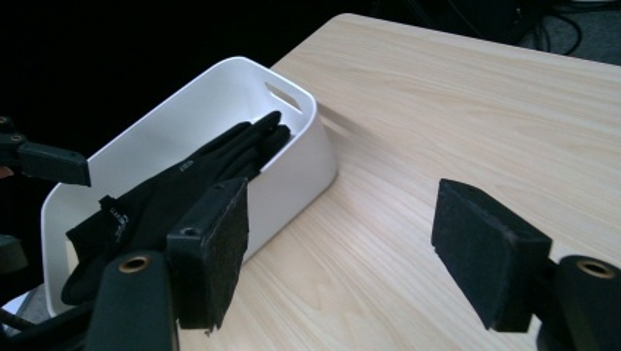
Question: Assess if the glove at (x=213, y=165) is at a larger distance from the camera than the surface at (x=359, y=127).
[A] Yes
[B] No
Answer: B

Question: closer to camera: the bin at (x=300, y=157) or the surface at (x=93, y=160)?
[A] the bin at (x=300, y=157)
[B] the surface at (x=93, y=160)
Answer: A

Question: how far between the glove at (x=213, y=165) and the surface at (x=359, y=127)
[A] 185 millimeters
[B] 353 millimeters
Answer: A

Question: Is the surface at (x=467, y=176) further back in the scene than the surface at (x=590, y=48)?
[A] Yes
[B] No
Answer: B

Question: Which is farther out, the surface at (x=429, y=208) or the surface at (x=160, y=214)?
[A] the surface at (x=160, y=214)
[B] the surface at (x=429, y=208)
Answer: B

